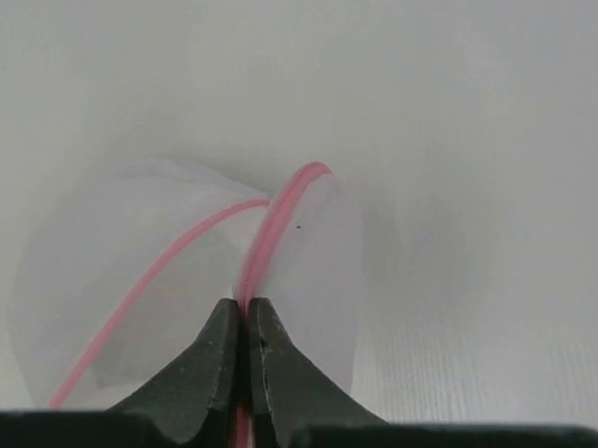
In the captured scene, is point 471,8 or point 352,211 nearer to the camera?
point 352,211

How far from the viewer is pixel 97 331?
0.363 m

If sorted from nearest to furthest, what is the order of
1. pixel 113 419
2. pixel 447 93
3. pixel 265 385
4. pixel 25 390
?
pixel 113 419
pixel 265 385
pixel 25 390
pixel 447 93

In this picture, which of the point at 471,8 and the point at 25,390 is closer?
the point at 25,390

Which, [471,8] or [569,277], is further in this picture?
[471,8]

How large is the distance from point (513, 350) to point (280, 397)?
1.023 feet

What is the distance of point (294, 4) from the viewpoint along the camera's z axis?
422 mm

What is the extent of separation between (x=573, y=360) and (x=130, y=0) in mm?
416

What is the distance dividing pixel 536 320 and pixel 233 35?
298 mm

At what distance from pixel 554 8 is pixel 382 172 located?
183mm

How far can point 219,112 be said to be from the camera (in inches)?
15.78

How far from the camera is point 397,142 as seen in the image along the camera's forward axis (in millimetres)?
391

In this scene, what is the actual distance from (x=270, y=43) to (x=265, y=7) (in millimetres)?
32

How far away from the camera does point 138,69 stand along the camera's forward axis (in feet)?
1.351

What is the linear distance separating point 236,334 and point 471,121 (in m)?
0.325

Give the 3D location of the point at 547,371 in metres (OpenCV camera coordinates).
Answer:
(0.158, 0.094, 0.351)

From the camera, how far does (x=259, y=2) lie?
1.390 ft

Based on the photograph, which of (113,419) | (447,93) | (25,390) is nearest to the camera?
(113,419)

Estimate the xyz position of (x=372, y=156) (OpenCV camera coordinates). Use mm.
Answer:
(52, -48, 389)

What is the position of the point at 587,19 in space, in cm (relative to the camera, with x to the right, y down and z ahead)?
(21.1, -15.0, 41.3)

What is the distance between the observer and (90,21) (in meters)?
0.424

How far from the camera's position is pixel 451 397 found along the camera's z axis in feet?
1.142

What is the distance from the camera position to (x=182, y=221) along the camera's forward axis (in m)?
0.376
